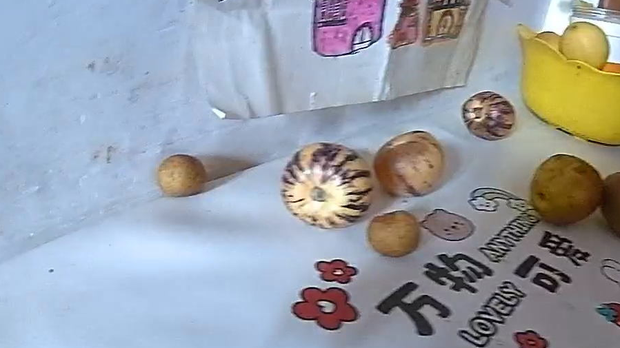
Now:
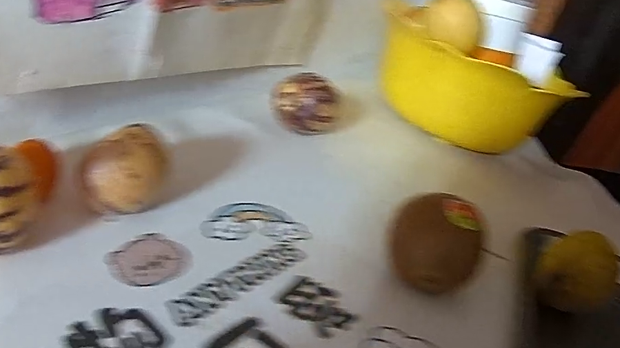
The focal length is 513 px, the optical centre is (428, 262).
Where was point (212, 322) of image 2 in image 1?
[511, 259]
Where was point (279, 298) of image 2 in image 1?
[541, 244]
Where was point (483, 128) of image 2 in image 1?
[611, 125]
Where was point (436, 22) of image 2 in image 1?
[573, 46]
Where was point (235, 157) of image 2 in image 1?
[457, 157]
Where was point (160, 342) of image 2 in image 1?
[486, 272]
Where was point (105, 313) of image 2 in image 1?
[442, 257]
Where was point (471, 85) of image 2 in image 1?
[603, 92]
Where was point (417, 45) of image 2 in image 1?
[560, 64]
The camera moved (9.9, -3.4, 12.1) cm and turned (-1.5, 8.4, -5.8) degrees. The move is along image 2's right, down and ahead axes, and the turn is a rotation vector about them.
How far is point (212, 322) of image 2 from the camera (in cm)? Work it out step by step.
In image 1: (511, 259)
Lens distortion: too large to triangulate
Depth ≈ 20.7 cm
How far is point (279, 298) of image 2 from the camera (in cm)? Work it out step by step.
In image 1: (541, 244)
Lens distortion: small
Without the rotation = (541, 244) rotated by (1.5, -8.4, 5.8) degrees = (466, 239)
Disparity in x = 466 - 279 = 187 px
Pixels from centre = 466 - 428 = 38 px
Depth = (focal length × move right - pixels from centre × move ahead) / disparity = (513 × 9.9 - 38 × 12.1) / 187 = (5078.7 - 459.8) / 187 = 4618.9 / 187 = 24.7 cm
